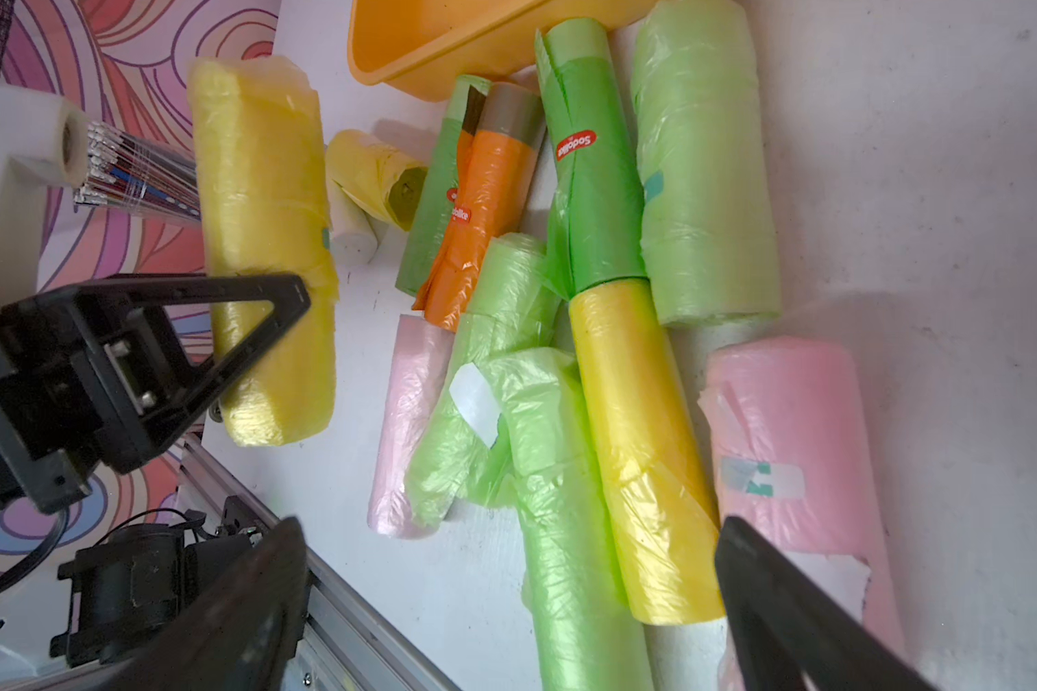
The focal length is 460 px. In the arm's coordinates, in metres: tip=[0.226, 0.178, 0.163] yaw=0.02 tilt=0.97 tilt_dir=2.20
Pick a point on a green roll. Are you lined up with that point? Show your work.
Green roll: at (707, 222)
Going straight down, the gripper lands at: (714, 484)
Error right in the picture ≈ 0.016 m
Error up in the picture ≈ 0.098 m
Picture right, in the arm's axes = (cos(yaw), sin(yaw)) = (cos(0.02), sin(0.02)) = (1.000, 0.020)
Picture up, in the arm's axes = (-sin(yaw), cos(yaw)) = (-0.020, 1.000)
Move = error right × picture right + error up × picture up = 0.016 × (1.000, 0.020) + 0.098 × (-0.020, 1.000) = (0.014, 0.098) m
New position = tip + move = (0.226, 0.178) + (0.014, 0.098) = (0.240, 0.276) m
Distance to move = √(0.014² + 0.098²) = 0.099 m
Lined up (within 0.02 m)? 0.099 ≥ 0.02, so no
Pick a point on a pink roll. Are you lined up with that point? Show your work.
Pink roll: at (424, 345)
Going straight down, the gripper lands at: (714, 484)
Error right in the picture ≈ -0.168 m
Error up in the picture ≈ 0.067 m
Picture right, in the arm's axes = (cos(yaw), sin(yaw)) = (cos(0.02), sin(0.02)) = (1.000, 0.020)
Picture up, in the arm's axes = (-sin(yaw), cos(yaw)) = (-0.020, 1.000)
Move = error right × picture right + error up × picture up = -0.168 × (1.000, 0.020) + 0.067 × (-0.020, 1.000) = (-0.169, 0.064) m
New position = tip + move = (0.226, 0.178) + (-0.169, 0.064) = (0.057, 0.242) m
Distance to move = √((-0.169)² + 0.064²) = 0.181 m
Lined up (within 0.02 m)? 0.181 ≥ 0.02, so no
